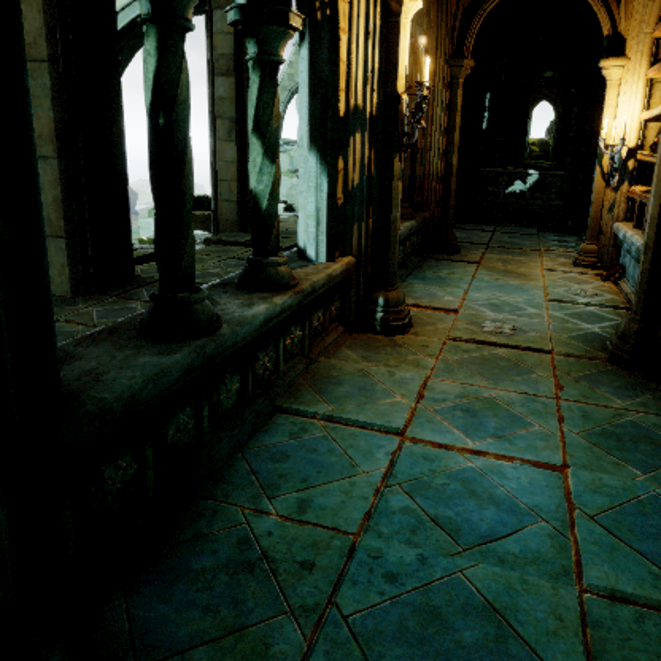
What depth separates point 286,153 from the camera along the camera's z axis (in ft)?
104

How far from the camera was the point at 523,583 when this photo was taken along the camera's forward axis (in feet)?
7.32

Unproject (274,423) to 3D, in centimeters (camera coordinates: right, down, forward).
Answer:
(-36, 60, 353)

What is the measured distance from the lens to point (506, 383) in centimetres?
406

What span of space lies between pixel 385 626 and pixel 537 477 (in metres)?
1.38

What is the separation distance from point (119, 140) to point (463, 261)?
208 inches

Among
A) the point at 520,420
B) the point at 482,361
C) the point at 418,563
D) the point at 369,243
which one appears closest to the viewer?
the point at 418,563

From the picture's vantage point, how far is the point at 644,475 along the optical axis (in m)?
2.95

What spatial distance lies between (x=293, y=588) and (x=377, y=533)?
19.9 inches

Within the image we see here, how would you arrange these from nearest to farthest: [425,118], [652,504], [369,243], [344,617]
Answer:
[344,617] < [652,504] < [369,243] < [425,118]

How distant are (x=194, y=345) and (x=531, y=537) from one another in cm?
193

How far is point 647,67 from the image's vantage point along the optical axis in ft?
21.1

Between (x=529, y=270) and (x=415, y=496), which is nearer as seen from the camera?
(x=415, y=496)

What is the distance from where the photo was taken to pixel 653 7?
20.0 ft

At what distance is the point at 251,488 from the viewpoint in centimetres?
291

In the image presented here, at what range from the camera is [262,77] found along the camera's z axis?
3180 millimetres

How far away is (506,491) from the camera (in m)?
2.89

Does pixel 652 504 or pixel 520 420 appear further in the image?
pixel 520 420

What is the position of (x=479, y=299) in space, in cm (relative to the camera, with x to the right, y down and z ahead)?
(187, -40, 623)

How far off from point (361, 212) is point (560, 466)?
2.72m

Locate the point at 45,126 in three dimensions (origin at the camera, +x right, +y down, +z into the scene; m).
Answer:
(-2.98, -2.17, 5.44)

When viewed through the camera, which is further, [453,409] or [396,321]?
[396,321]

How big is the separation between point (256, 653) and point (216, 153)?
8.98m
